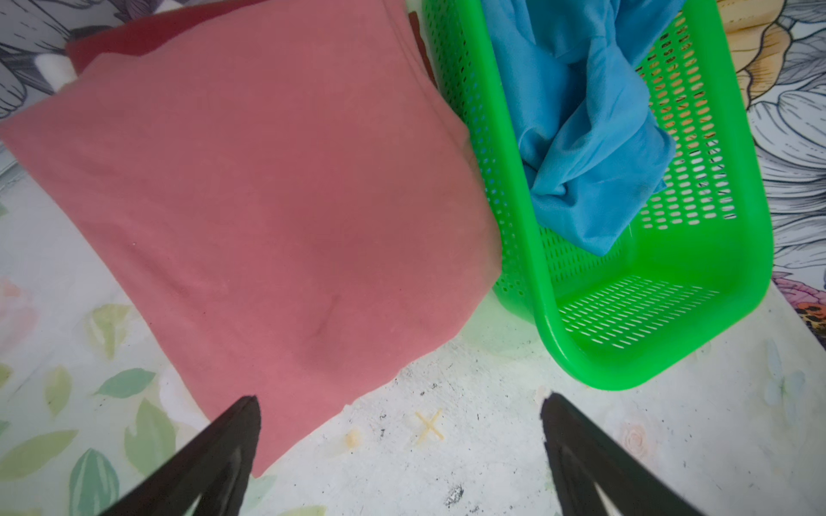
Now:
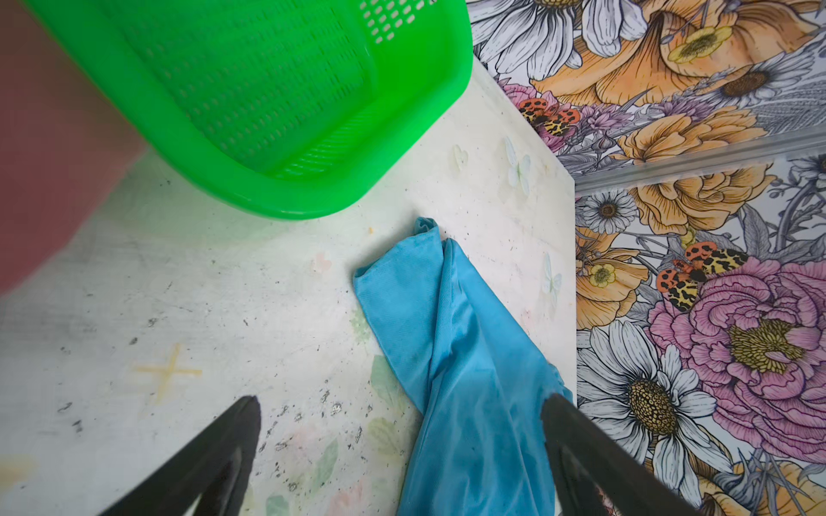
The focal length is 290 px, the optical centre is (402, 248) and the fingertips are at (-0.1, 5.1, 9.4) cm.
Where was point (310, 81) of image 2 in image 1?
[575, 250]
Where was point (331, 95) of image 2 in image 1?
[590, 262]
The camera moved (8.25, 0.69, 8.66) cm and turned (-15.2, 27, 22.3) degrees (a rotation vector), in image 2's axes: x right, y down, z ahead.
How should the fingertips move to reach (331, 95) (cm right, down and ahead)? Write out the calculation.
Same point in image 1: (590, 262)
Lens distortion: small
Without the rotation = (590, 262) rotated by (15.2, -27, -22.3) degrees = (417, 148)
Disparity in x = 417 - 331 = 86 px
Pixels from centre = 417 - 402 = 15 px
Depth = (focal length · move right - pixels from centre · move ahead) / disparity = (290 · 8.25 - 15 · 8.66) / 86 = (2392.5 - 129.9) / 86 = 2262.6 / 86 = 26.3 cm
Right of the camera ≈ -6.4 cm
Down from the camera ≈ -12.9 cm
Offset = (right, down, depth) - fingertips = (-6.4, -12.9, 26.3) - (-0.1, 5.1, 9.4) = (-6.3, -18.0, 16.9) cm
Between the fingers? no
